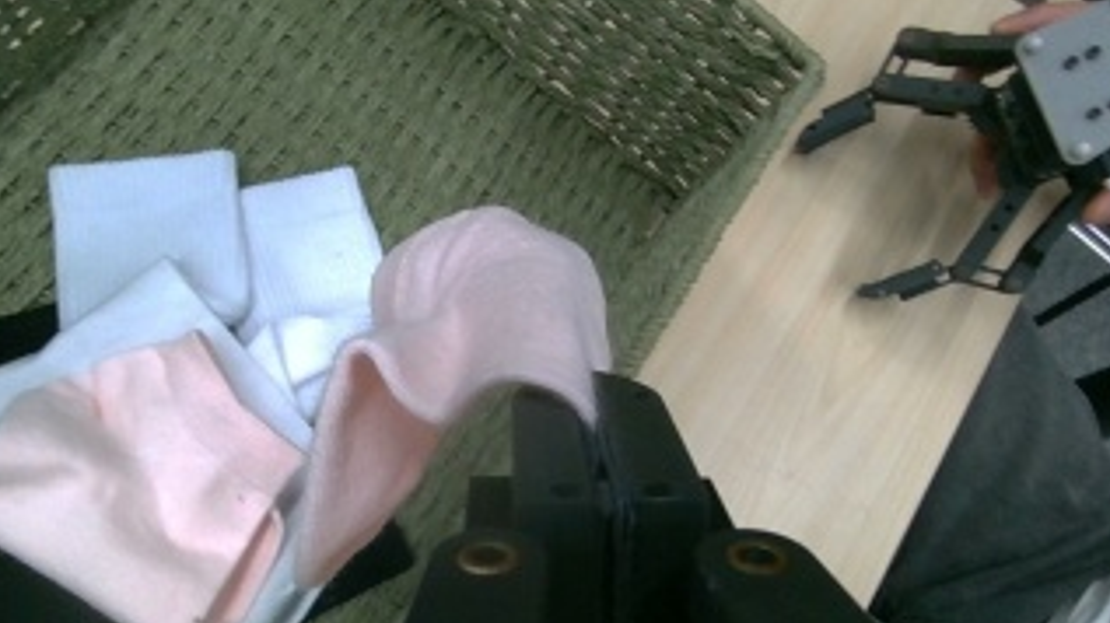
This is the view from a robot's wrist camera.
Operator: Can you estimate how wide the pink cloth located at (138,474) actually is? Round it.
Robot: Approx. 9 cm
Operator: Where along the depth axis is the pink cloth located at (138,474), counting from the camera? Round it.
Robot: Approx. 24 cm
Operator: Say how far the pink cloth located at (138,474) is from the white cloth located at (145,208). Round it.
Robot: Approx. 12 cm
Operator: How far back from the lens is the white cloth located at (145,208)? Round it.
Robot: Approx. 29 cm
